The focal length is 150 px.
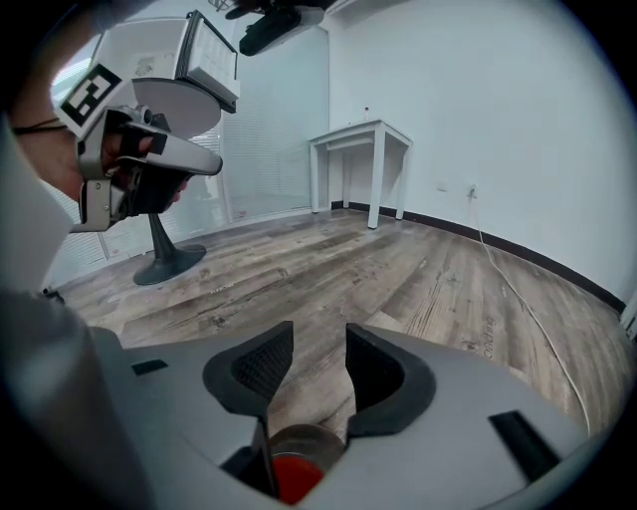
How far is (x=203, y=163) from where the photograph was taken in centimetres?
11.3

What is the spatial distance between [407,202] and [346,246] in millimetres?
987

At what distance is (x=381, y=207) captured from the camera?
1542 millimetres

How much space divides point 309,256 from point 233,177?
979 mm

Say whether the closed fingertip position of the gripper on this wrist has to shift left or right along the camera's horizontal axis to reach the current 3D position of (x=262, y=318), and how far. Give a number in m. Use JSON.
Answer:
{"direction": "left", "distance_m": 0.150}

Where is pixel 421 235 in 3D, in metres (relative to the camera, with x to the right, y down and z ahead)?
(0.744, -0.118, 0.983)

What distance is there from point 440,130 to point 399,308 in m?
1.479

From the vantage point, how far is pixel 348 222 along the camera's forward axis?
1256 millimetres

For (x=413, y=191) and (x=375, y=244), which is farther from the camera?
(x=413, y=191)

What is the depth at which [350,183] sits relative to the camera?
5.832ft

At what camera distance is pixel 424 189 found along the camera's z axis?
1154 mm

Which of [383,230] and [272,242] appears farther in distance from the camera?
[383,230]

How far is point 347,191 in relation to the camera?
6.015 ft

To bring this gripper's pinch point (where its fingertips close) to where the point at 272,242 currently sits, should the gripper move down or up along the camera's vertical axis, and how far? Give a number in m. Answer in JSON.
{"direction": "up", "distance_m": 0.106}

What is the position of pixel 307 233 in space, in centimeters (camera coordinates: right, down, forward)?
(-8.8, -12.0, 99.3)

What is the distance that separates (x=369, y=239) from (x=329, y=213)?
0.804 meters

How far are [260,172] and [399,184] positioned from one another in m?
1.316

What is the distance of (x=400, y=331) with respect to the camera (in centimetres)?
33.1

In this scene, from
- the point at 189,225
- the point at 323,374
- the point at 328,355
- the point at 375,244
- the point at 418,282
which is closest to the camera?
the point at 323,374

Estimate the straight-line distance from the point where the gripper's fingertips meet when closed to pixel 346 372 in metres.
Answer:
0.245

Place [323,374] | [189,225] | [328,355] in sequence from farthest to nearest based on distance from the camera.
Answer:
[189,225] → [328,355] → [323,374]

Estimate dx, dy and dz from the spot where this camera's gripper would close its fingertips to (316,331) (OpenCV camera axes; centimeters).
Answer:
(-0.3, 14.2, 23.7)

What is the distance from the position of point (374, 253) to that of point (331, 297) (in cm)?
38.0

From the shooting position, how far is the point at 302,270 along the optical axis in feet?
1.938

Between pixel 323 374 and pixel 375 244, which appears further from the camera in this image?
pixel 375 244

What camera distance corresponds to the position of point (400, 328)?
13.39 inches

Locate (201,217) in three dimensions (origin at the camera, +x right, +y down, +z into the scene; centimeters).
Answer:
(-94.2, -27.0, 99.9)
